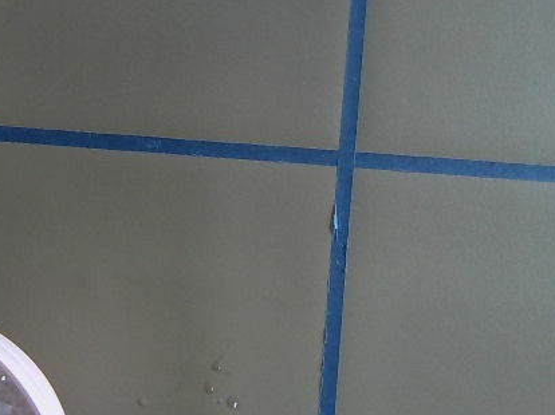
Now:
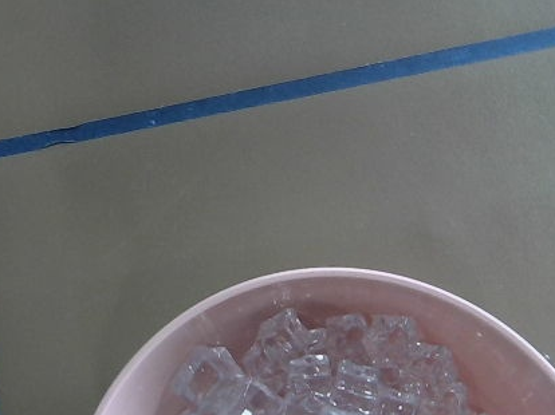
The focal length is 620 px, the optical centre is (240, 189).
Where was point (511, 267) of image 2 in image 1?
[140, 324]
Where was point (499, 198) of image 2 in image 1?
[147, 268]
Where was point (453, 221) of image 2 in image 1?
[107, 276]
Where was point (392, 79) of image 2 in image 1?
[93, 149]
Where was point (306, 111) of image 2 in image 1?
[18, 155]
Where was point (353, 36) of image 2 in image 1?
[73, 104]
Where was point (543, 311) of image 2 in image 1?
[154, 364]
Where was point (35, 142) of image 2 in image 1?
out of view
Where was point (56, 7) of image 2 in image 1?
out of view
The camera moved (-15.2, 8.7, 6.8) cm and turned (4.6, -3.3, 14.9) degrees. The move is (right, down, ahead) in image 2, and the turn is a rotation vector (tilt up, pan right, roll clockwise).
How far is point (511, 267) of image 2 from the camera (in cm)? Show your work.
Match in image 1: (140, 324)
Lens distortion: small
Without the rotation = (140, 324) rotated by (-4.6, 3.3, -14.9) degrees = (219, 393)
Disparity in x = 219 - 511 = -292 px
Pixels from centre = 219 - 240 = -21 px
Depth = (focal length · move right - pixels from centre · move ahead) / disparity = (620 · (-15.2) - (-21) · 6.8) / (-292) = (-9424 - (-142.8)) / (-292) = -9281.2 / (-292) = 31.8 cm
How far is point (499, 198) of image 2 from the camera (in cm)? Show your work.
Match in image 1: (147, 268)
Lens distortion: small
Without the rotation = (147, 268) rotated by (-4.6, 3.3, -14.9) degrees = (212, 335)
Disparity in x = 212 - 499 = -287 px
Pixels from centre = 212 - 240 = -28 px
Depth = (focal length · move right - pixels from centre · move ahead) / disparity = (620 · (-15.2) - (-28) · 6.8) / (-287) = (-9424 - (-190.4)) / (-287) = -9233.6 / (-287) = 32.2 cm
